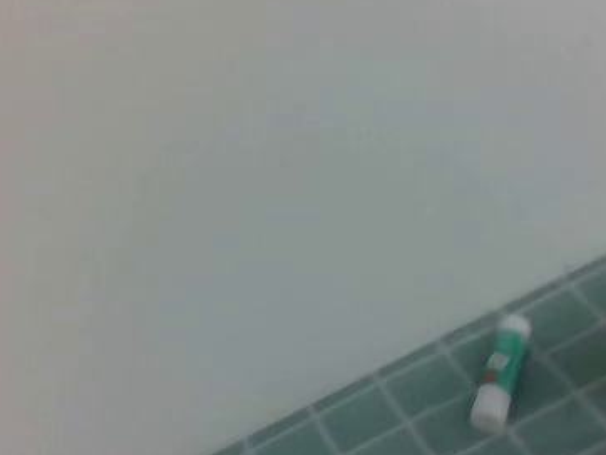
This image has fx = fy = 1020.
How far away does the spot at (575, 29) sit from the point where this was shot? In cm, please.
roughly 58.9 centimeters
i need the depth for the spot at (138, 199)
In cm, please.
roughly 54.8 centimeters
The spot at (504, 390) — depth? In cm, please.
roughly 61.4 centimeters
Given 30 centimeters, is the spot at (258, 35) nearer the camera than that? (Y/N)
N
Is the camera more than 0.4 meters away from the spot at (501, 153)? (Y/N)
Y
